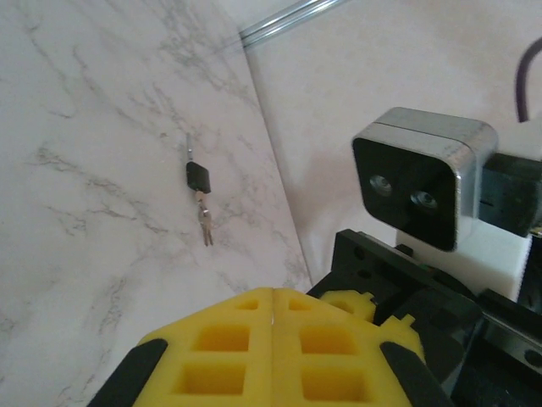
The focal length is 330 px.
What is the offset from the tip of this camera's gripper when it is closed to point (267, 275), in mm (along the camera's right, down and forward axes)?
(-5, 79, 399)

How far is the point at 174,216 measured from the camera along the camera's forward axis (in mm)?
322

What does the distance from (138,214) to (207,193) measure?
13.1 centimetres

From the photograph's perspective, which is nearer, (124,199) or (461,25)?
(124,199)

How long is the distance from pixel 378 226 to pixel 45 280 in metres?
0.645

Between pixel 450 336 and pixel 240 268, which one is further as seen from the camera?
pixel 240 268

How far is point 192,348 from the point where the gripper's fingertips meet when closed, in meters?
0.036

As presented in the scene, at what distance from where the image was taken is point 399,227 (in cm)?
13.1

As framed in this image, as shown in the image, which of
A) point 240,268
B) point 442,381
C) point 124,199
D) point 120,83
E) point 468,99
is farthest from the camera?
point 468,99

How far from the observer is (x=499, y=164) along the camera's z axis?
98mm

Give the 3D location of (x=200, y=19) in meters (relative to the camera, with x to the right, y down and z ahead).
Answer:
(-0.119, -0.311, 0.563)

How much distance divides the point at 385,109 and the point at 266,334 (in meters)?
0.746

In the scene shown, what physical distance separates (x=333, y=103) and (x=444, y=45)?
256 millimetres

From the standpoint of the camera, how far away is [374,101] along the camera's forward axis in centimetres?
73.6

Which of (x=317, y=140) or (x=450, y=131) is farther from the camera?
(x=317, y=140)

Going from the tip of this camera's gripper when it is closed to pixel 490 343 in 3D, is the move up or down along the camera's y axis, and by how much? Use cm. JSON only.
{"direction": "down", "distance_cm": 2.4}

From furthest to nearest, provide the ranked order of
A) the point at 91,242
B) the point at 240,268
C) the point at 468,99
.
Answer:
the point at 468,99, the point at 240,268, the point at 91,242

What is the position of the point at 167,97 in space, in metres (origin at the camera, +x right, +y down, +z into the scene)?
(-0.118, -0.119, 0.379)

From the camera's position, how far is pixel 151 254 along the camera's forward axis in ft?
0.896

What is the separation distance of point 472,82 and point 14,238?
0.791 metres

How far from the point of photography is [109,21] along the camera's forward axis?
0.319 meters

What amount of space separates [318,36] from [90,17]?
0.610 meters

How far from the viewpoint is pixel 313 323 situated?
0.232 ft

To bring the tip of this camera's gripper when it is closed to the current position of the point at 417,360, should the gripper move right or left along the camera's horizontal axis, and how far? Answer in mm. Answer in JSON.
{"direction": "right", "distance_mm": 25}

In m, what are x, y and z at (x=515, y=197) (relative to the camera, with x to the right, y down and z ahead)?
(0.072, -0.001, 0.097)

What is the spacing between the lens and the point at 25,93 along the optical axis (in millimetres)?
210

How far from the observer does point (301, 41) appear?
31.49 inches
